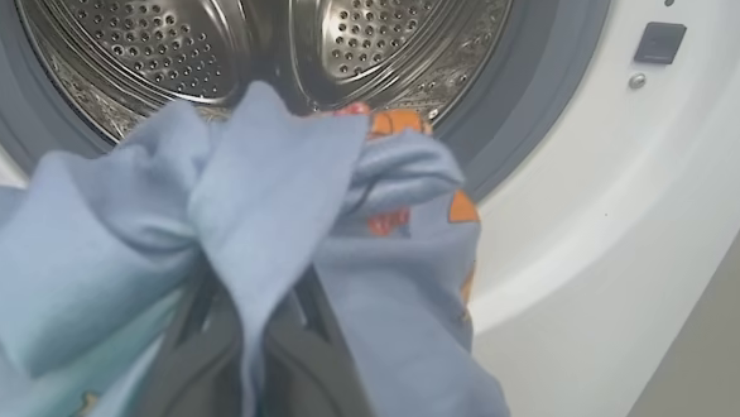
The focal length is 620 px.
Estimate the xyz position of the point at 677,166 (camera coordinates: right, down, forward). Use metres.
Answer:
(0.171, -0.025, 0.381)

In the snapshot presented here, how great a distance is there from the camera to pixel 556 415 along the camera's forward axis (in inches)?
19.68

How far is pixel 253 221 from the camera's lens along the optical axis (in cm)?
9.3

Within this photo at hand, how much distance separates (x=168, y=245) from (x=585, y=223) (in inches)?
13.92

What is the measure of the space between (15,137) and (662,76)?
353mm

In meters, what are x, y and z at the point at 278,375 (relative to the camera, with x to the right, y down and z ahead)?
(-0.012, 0.021, 0.080)

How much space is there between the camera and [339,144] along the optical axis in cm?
10.3

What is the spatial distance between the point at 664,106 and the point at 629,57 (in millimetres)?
42

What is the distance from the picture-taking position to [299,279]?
96 millimetres

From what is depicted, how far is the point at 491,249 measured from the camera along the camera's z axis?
16.42 inches

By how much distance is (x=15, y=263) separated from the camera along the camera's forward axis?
0.287 ft

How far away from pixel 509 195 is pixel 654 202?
0.265ft

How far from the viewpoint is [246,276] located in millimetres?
88

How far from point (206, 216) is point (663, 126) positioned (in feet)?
1.14

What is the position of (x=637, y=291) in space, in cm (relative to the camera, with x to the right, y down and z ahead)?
(16.7, 5.1, 43.5)

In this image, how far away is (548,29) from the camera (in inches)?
13.22

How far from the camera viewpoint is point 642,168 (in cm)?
39.1

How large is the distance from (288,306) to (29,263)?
0.129ft
